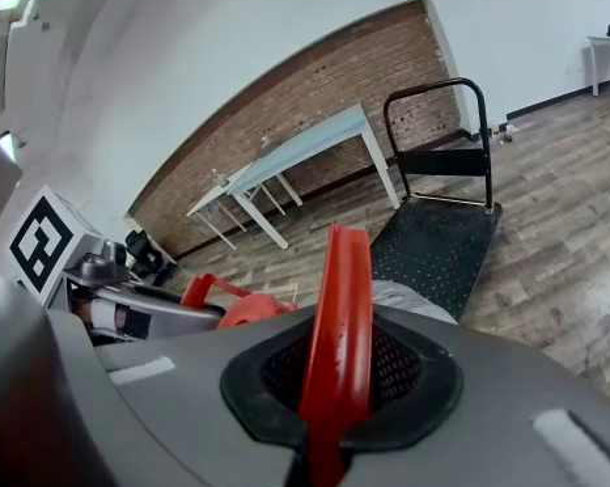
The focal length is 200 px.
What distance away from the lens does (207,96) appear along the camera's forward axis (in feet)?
5.20

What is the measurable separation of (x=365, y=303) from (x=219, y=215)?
3.12 meters

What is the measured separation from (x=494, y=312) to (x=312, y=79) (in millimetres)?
2103

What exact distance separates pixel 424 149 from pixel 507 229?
4.129 feet

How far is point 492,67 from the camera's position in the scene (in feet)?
2.42

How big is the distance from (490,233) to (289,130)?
6.188 feet

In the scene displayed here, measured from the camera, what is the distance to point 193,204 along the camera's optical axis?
2841 mm

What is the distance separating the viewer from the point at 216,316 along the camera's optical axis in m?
0.16

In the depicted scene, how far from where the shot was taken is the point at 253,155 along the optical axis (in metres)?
2.08

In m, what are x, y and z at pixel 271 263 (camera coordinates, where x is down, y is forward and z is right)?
(0.191, 1.895, -0.312)

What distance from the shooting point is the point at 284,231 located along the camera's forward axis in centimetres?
217.4

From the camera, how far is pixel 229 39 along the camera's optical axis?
3.831 ft

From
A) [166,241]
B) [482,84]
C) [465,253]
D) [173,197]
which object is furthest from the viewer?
[166,241]

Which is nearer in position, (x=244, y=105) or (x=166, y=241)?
(x=244, y=105)

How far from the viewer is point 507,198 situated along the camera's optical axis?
0.80 meters

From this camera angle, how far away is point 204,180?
8.111 ft

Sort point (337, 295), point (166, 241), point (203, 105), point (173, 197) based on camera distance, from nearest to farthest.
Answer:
point (337, 295) → point (203, 105) → point (173, 197) → point (166, 241)

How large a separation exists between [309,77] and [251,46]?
58.8 centimetres

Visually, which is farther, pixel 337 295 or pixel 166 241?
pixel 166 241

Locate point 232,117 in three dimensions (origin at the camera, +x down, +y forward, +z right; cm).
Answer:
(-127.6, 180.8, -82.1)

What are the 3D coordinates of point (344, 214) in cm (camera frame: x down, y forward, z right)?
(-26.1, 173.5, 35.5)

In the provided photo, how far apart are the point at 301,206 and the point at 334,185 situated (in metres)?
0.47

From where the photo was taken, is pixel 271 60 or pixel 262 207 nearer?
pixel 271 60
